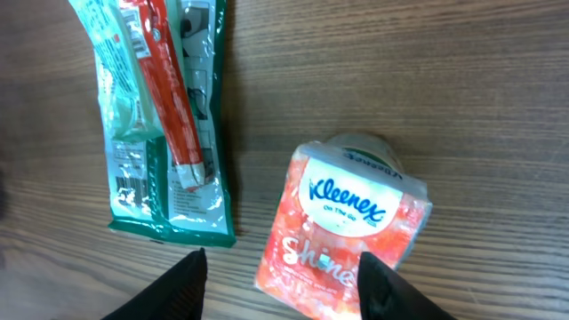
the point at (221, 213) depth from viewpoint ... 257 mm
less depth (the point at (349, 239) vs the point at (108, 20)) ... The point at (349, 239)
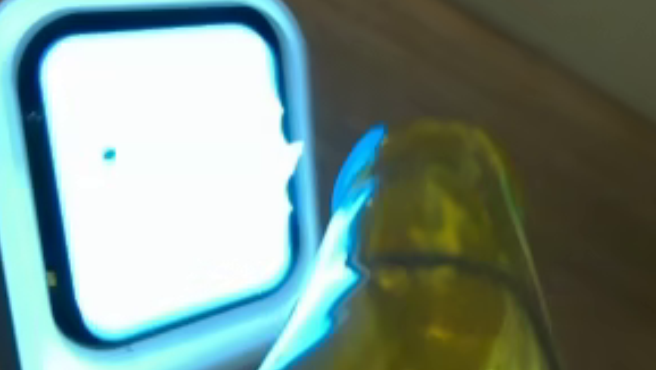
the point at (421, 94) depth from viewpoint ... 359 mm
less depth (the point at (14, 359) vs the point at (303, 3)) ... The point at (14, 359)
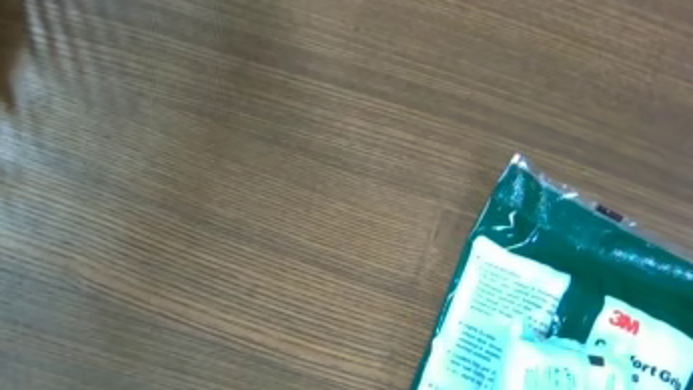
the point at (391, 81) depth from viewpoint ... 345 mm
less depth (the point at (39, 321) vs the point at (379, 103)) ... The point at (39, 321)
